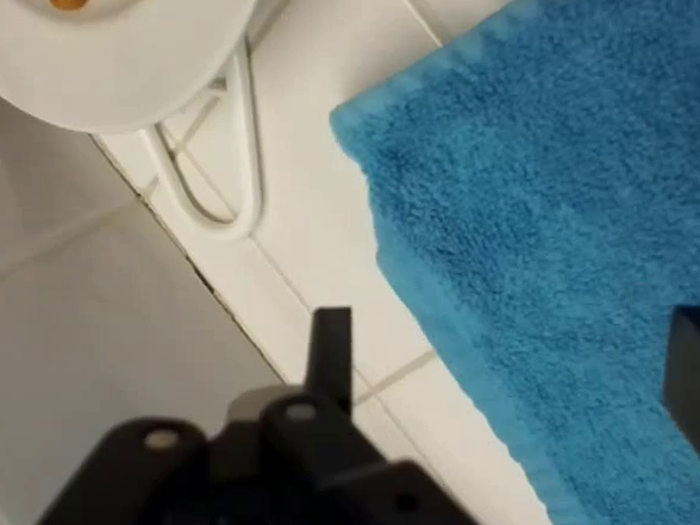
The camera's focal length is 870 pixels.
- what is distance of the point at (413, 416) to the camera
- about 30.0 centimeters
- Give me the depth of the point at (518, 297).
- about 23.7 centimeters
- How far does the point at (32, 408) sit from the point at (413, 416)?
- about 12.4 centimeters
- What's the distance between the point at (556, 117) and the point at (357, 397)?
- about 14.2 centimeters
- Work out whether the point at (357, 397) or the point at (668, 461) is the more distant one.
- the point at (357, 397)
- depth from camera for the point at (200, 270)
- about 33.8 centimeters
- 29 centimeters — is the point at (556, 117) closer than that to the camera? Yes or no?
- yes
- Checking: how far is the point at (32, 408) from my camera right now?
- about 27.4 centimeters
